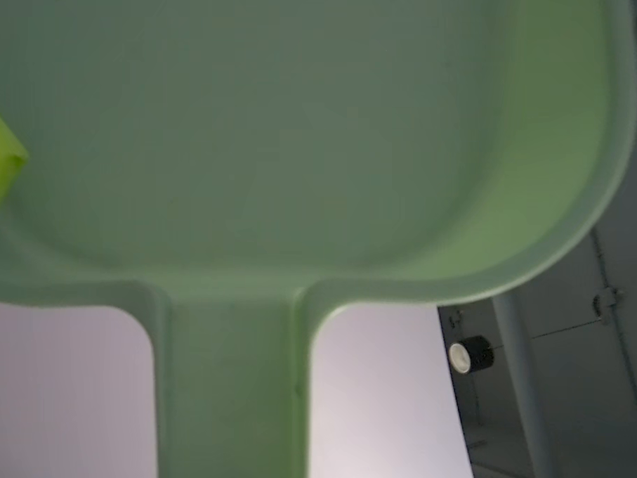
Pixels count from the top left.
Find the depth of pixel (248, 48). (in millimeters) 105 millimeters
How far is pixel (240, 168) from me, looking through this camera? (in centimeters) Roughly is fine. 10 centimeters
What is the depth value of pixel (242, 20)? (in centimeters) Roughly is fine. 11 centimeters
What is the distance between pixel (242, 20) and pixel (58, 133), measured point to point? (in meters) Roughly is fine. 0.05 meters
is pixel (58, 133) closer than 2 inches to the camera no
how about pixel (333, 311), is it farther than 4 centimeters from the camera yes
